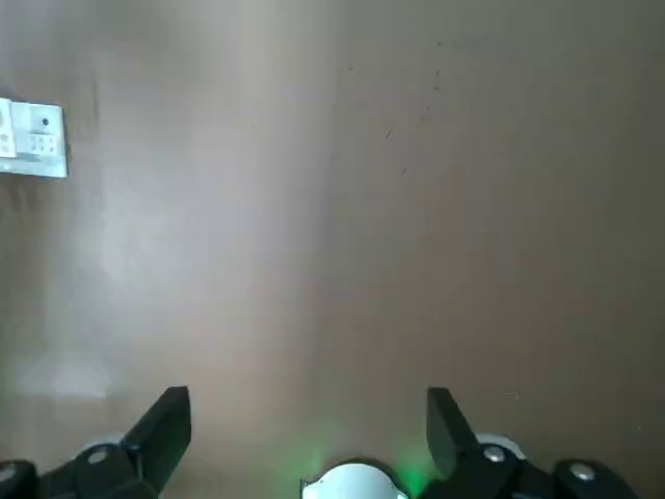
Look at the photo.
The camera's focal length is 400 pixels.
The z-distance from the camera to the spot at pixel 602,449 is 67.6cm.
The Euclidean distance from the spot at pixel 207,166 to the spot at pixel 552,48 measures 49.5cm.
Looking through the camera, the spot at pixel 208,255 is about 61.3cm away.
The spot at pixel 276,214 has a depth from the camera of 59.4cm.
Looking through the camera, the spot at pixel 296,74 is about 54.4cm away.
